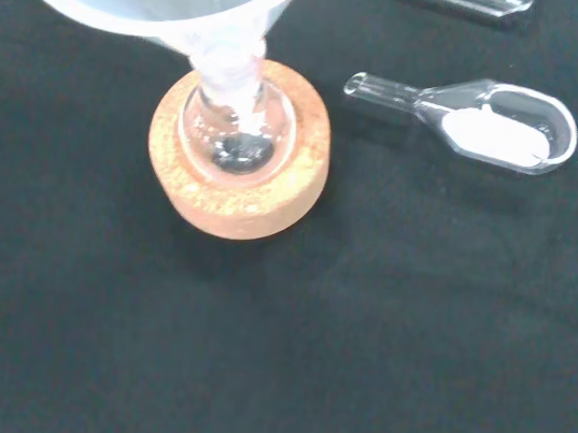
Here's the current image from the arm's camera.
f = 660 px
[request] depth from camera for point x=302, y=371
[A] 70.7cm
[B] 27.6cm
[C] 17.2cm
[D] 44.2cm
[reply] B
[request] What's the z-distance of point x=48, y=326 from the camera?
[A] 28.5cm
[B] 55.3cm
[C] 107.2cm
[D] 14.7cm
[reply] A
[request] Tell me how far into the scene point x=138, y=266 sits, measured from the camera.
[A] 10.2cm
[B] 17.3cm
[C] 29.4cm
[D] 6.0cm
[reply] C
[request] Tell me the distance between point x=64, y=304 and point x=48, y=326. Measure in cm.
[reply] 1.1cm
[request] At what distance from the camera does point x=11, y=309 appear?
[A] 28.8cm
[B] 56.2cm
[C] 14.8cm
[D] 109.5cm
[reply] A
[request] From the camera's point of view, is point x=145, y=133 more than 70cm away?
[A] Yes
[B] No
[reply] B
